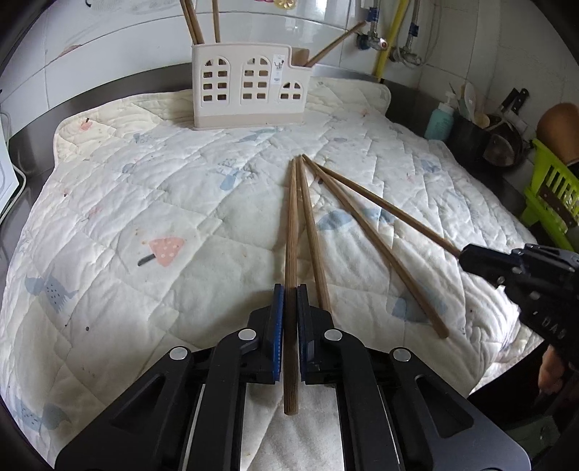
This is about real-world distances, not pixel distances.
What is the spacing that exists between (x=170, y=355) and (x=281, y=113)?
36.6 cm

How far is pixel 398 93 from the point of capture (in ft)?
1.642

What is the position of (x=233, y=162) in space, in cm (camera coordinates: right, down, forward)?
(-6.5, -8.1, 23.6)

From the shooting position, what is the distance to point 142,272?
126 mm

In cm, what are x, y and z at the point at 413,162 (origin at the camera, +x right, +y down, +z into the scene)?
(19.9, -11.8, 31.5)

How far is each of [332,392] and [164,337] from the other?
96 mm

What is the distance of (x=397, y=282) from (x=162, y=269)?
0.165 meters

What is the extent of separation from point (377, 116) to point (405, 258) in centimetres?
48.2

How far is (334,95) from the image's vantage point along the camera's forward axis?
0.431 metres

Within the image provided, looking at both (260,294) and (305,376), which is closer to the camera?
(305,376)

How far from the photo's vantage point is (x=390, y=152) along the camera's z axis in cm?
32.4

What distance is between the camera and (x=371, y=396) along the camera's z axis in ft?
0.160

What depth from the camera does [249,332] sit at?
0.081 meters

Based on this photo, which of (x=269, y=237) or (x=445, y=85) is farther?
(x=445, y=85)

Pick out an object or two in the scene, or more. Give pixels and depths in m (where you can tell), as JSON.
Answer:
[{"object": "quilted mat", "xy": [108, 217], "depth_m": 0.155}, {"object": "chopstick", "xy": [387, 206], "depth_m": 0.194}, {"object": "teal bottle", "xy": [439, 120], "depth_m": 0.434}, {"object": "green rack", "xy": [550, 195]}, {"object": "white utensil holder", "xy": [250, 90], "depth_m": 0.288}]

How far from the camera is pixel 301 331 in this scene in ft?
0.278

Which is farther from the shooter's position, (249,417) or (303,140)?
(303,140)

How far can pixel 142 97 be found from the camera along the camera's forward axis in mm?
271
